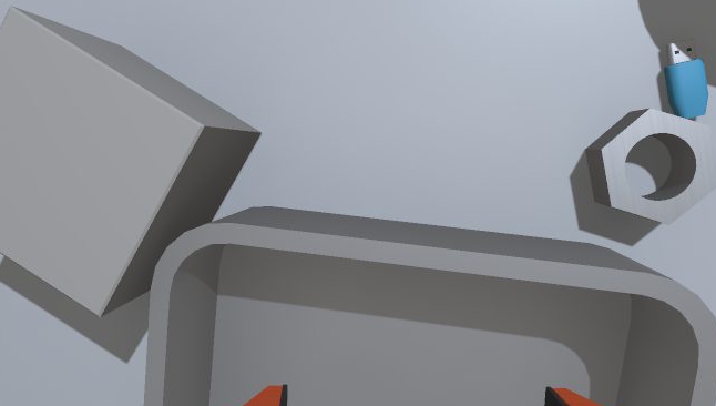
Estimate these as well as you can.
Question: Not the pixel distance, the real one: how far is the spot at pixel column 493, row 104 from the plug seen at column 685, row 80? Use a full sentence.
Answer: The distance separating the spot at pixel column 493, row 104 and the plug seen at column 685, row 80 is roughly 5.9 cm.

Question: The plug seen at column 685, row 80 is less than 30 cm from camera, true? (Y/N)
Answer: Y

Question: checking depth order, the tray seen at column 415, row 346 or the cube seen at column 83, row 161 nearer the camera? Use a full sentence.
Answer: Between the tray seen at column 415, row 346 and the cube seen at column 83, row 161, the one that comes first in depth is the cube.

